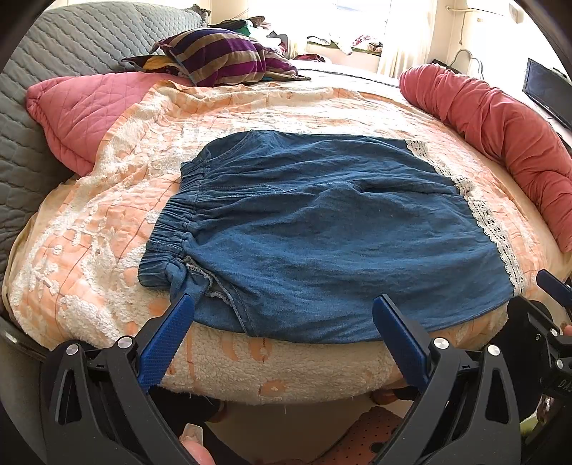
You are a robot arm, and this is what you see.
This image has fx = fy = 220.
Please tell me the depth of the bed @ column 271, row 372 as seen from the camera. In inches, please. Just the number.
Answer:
6.2
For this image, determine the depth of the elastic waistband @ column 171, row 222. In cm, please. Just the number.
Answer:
20.2
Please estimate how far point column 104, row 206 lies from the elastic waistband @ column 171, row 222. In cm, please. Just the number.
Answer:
15.7
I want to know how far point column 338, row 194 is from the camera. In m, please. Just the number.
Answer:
0.240
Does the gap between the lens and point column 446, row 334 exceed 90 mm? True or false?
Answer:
True.
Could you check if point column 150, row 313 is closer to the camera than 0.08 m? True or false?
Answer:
False.
